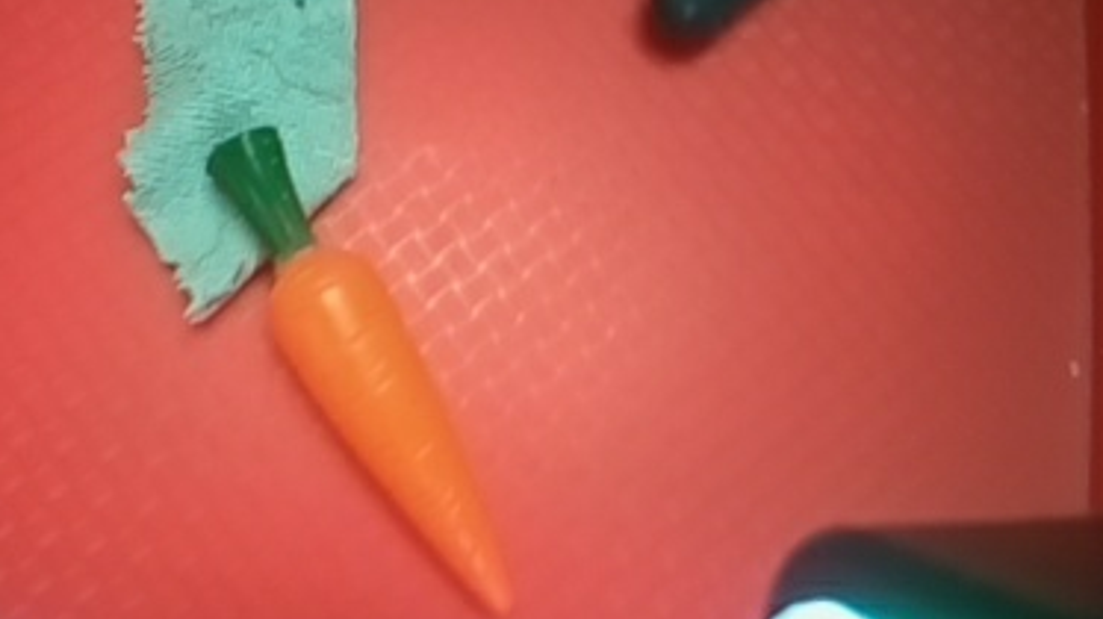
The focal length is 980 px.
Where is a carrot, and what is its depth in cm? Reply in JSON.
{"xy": [340, 334], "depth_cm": 22.2}
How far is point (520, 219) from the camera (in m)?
0.26
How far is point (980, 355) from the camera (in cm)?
25.7
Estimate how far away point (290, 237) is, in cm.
23.0
